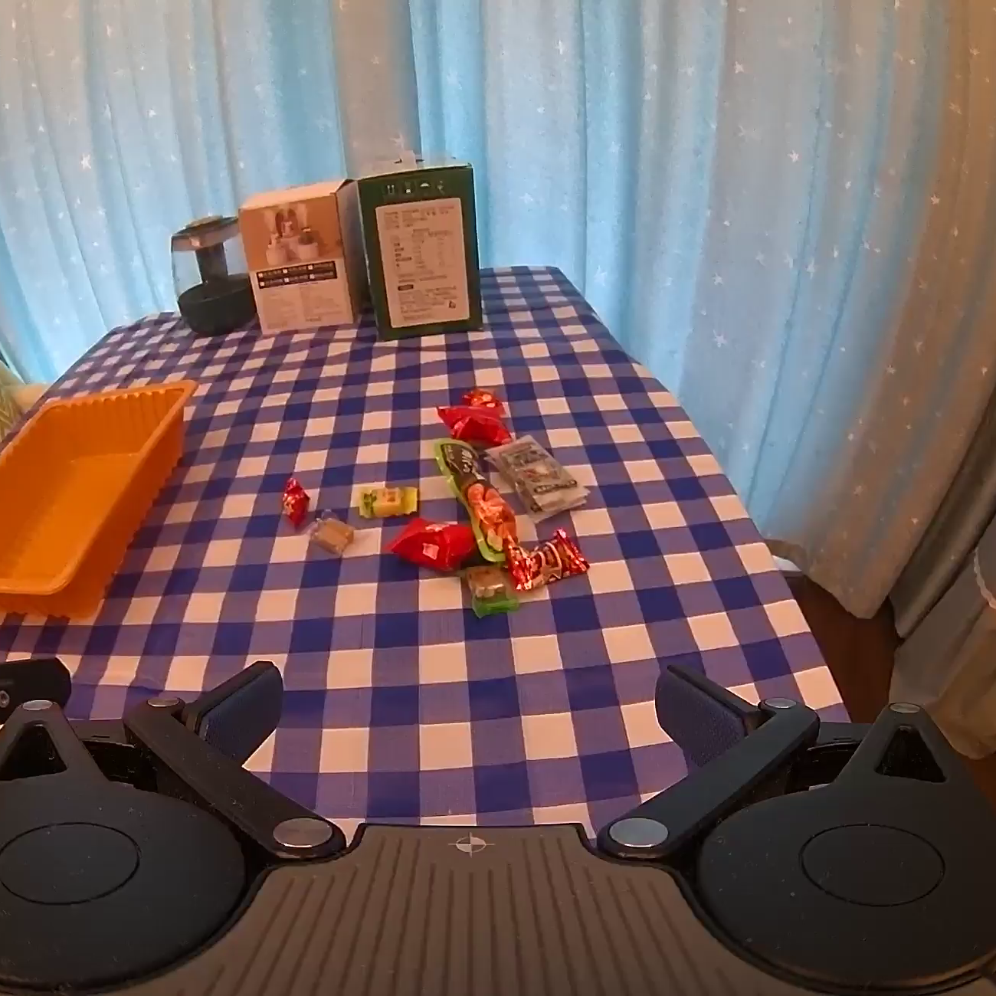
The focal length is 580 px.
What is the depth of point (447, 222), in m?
0.57
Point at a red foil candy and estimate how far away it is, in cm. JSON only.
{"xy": [546, 564], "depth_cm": 37.2}
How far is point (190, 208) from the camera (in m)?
0.90
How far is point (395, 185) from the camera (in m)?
0.54
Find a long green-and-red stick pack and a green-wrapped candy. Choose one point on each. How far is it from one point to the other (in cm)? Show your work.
Long green-and-red stick pack: at (477, 499), depth ≈ 39.1 cm
Green-wrapped candy: at (493, 592), depth ≈ 35.8 cm
Difference across the image ≈ 6.1 cm
Depth difference = 39.1 − 35.8 = 3.3 cm
Total distance = √(difference across the image² + depth difference²) = √(6.1² + 3.3²) = 6.9 cm
